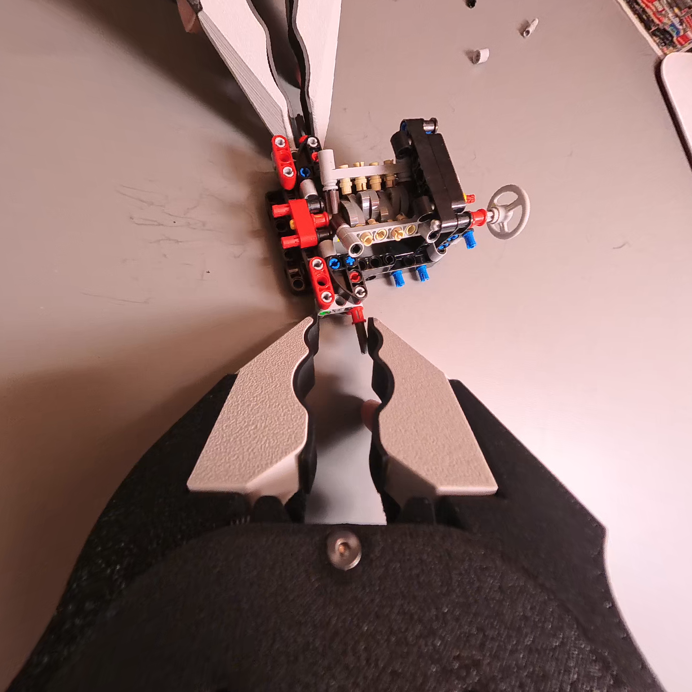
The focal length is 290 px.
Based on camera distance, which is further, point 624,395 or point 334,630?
point 624,395

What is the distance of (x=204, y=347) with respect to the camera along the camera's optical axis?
143mm

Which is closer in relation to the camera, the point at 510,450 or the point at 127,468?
the point at 510,450

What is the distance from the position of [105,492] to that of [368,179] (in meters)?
0.187

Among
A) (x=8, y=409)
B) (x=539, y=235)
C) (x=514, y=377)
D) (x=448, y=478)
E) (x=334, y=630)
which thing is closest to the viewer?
(x=334, y=630)

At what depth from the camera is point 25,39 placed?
0.491ft

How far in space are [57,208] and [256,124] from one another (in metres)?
0.111

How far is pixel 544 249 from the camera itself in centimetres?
19.4

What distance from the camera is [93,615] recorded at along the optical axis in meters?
0.045

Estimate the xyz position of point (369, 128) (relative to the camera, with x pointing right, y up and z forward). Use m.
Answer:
(0.015, 0.137, 0.183)

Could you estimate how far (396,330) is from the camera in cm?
16.4

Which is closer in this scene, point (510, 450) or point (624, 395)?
point (510, 450)

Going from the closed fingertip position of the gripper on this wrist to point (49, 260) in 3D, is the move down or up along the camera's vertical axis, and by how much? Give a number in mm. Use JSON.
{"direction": "up", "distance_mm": 25}

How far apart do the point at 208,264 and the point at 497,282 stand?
0.556ft

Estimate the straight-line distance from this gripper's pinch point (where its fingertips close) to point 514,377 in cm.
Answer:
10.8

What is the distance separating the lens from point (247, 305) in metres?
0.150

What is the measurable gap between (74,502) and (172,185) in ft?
0.510

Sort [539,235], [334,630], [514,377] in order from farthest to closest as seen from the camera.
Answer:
1. [539,235]
2. [514,377]
3. [334,630]

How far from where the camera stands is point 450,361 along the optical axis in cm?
16.8

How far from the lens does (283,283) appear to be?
0.156 meters

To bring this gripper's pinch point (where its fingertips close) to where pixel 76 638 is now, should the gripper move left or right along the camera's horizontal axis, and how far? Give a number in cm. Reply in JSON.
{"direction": "left", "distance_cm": 4.0}

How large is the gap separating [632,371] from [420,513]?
22.1 cm

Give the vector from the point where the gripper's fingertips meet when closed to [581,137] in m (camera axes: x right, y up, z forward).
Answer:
(0.177, 0.142, 0.066)

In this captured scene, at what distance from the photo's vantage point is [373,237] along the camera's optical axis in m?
0.134

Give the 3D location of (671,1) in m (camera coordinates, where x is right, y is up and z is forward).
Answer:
(0.303, 0.321, 0.270)

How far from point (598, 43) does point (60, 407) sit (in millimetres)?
448

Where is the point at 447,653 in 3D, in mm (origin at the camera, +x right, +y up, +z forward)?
(14, -42, 39)
